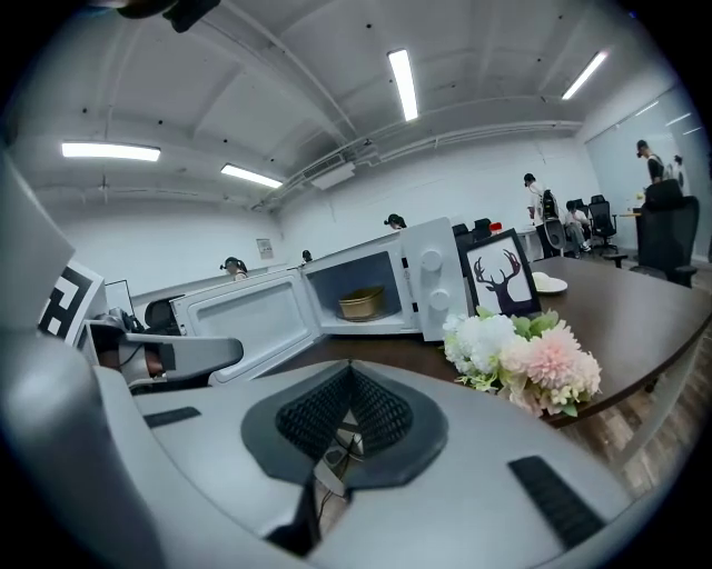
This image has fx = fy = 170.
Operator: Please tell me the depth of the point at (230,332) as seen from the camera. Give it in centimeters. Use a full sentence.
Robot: The range from the camera to the point at (230,332) is 34.8 cm.
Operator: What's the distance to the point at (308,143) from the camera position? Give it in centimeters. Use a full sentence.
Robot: The camera is separated from the point at (308,143) by 277.0 cm.
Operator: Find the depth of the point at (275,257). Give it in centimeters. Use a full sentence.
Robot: The distance between the lens and the point at (275,257) is 447.0 cm.
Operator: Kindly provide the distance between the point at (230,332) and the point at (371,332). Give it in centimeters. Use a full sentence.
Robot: distance from the point at (230,332) to the point at (371,332) is roughly 36.3 cm
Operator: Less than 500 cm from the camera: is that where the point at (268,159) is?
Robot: Yep
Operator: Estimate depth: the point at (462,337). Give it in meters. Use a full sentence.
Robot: The camera is separated from the point at (462,337) by 0.232 m.
